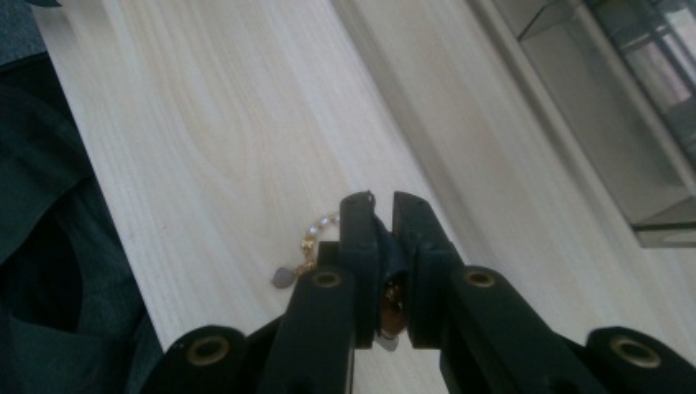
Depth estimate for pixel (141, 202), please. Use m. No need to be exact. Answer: About 0.17 metres
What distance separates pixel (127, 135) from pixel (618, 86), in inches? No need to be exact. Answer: About 8 inches
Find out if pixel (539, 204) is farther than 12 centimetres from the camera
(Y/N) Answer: Y
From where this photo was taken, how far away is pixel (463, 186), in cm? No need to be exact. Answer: About 18 centimetres
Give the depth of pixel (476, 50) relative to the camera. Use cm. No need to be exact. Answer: About 19 centimetres
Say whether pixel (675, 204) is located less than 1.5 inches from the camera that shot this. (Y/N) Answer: N
